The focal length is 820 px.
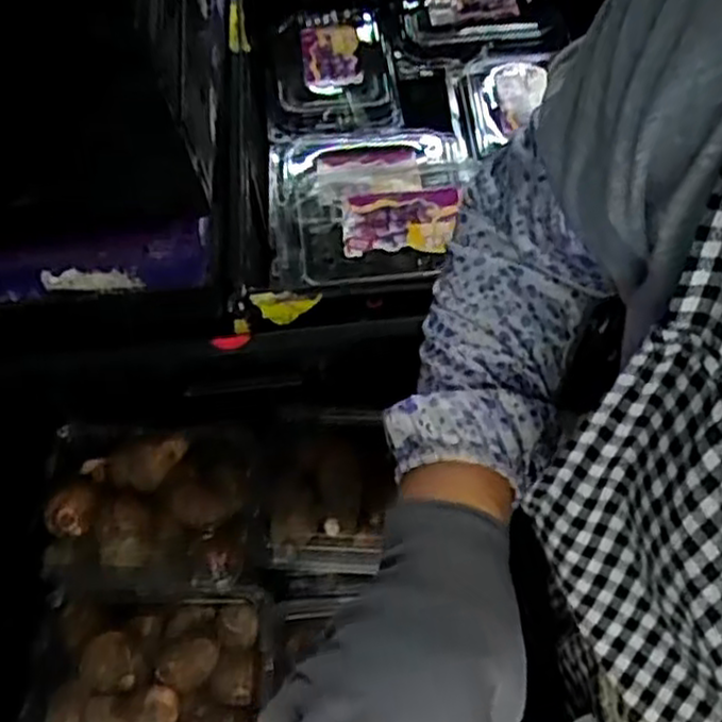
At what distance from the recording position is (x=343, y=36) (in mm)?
900

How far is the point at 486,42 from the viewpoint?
2.974ft

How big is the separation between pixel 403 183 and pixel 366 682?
50.9 cm

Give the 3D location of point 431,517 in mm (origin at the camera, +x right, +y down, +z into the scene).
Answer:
(31, 68, 357)

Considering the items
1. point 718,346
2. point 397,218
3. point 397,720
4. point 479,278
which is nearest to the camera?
point 718,346

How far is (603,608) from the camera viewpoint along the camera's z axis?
326 mm

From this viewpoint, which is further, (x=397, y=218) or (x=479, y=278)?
(x=397, y=218)

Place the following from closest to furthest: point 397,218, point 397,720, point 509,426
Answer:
point 397,720 < point 509,426 < point 397,218

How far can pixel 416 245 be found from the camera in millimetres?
674

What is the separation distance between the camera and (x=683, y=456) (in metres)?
0.27

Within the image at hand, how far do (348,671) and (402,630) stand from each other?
0.081ft

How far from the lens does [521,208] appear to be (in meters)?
0.39

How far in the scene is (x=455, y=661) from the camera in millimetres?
293

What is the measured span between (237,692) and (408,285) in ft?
1.07

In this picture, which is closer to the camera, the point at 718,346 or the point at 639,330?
the point at 718,346

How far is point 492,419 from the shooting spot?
1.237ft

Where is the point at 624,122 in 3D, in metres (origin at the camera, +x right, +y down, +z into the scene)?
(0.090, -0.081, 0.275)

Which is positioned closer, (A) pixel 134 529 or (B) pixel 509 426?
(B) pixel 509 426

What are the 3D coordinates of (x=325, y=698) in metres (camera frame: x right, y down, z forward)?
(-0.013, 0.121, 0.295)

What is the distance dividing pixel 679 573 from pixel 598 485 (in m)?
0.04

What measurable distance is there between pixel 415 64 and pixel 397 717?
77.7 cm

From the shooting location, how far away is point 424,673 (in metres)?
0.29

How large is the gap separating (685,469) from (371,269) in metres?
0.43
